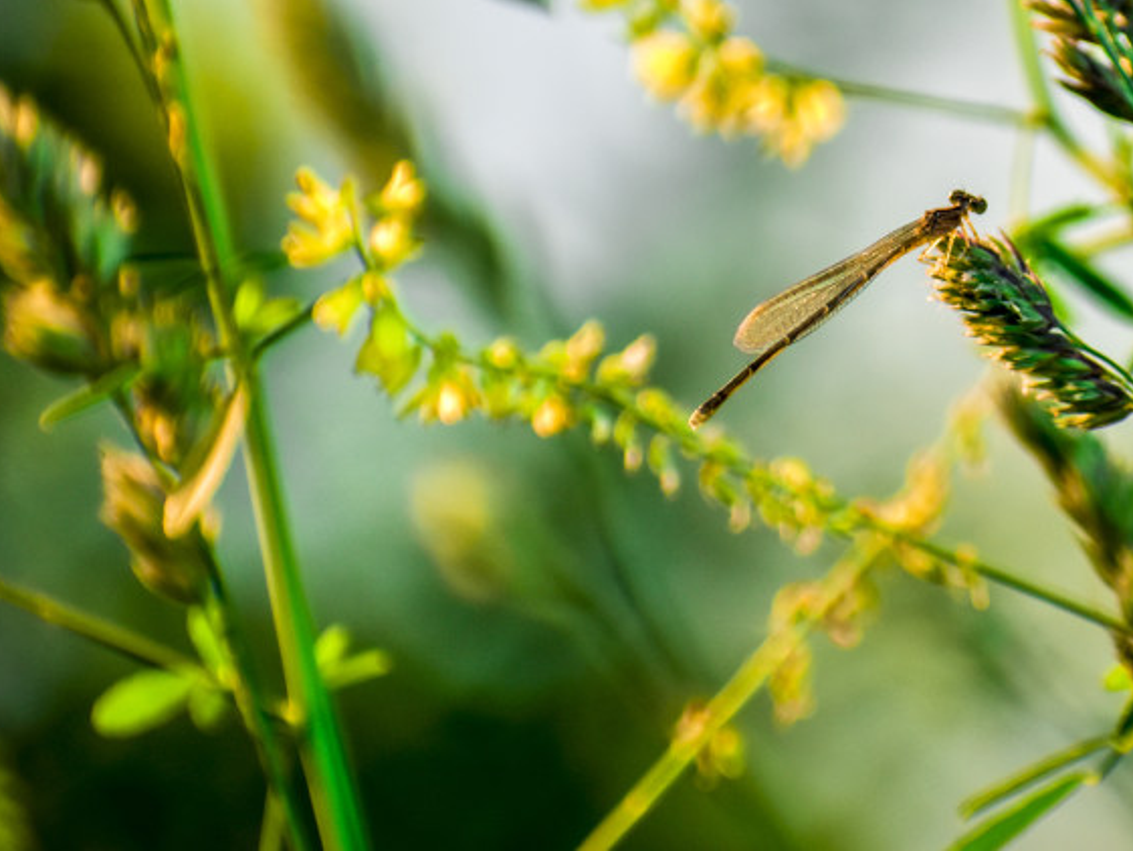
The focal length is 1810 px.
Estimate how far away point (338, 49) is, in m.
0.267
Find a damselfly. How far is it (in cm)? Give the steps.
Position in the image: (831, 294)
Endpoints: (689, 419), (968, 193)
Size in pixels = √((968 - 689)² + (419 - 193)²) = 359 px
True size ≈ 3.4 cm
Depth = focal length × true size / size in pixels = 1810 × 3.4 / 359 = 17.1 cm
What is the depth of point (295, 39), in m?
0.265
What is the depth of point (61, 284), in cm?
16.9
